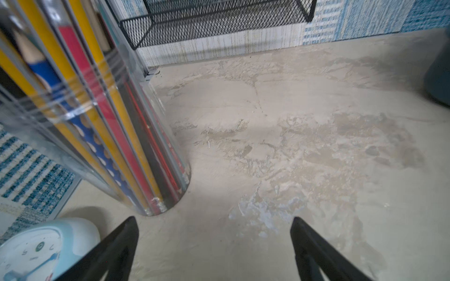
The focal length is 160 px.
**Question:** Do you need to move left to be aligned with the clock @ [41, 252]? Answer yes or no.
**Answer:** yes

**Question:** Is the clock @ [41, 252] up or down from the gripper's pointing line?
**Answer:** It's down in the gripper's frame.

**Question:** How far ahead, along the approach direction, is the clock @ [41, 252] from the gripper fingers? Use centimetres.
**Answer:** Around 1.4 cm forward.

